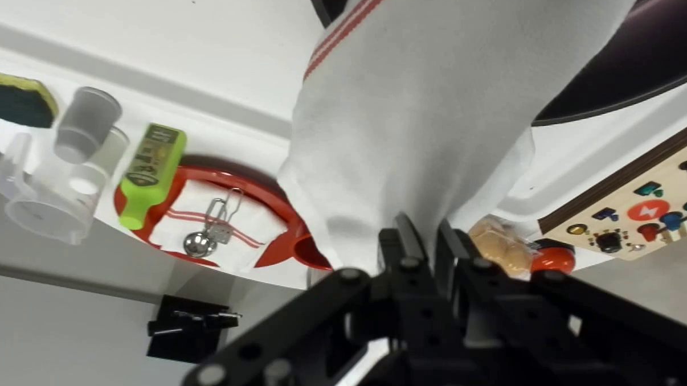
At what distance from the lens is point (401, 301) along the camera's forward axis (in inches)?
4.13

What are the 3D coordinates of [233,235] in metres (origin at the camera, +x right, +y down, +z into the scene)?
(-0.157, 0.062, 0.597)

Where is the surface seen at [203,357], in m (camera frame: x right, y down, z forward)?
(-0.445, 0.526, 1.325)

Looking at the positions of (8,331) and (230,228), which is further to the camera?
(8,331)

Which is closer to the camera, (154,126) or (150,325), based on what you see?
(154,126)

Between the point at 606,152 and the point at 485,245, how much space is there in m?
0.157

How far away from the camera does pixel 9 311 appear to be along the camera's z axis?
3.970 feet

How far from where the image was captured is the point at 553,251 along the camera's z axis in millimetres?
547

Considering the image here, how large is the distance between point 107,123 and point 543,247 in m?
0.538

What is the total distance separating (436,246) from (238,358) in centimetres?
8.0

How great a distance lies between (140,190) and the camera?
39.6cm

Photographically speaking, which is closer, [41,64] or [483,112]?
[483,112]

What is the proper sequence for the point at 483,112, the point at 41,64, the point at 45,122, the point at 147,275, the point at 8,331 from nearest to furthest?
the point at 483,112 < the point at 41,64 < the point at 45,122 < the point at 8,331 < the point at 147,275

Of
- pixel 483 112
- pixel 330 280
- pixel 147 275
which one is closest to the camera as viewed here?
pixel 330 280

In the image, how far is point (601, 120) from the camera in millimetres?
390

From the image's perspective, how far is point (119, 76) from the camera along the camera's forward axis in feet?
1.253

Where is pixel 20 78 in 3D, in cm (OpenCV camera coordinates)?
(-31.2, -11.1, 40.6)

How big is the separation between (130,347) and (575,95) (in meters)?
1.378

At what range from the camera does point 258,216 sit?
552 mm

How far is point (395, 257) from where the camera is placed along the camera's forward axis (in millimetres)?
138

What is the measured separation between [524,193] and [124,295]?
4.330ft

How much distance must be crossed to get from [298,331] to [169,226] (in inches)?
21.03

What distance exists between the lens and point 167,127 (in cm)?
44.7
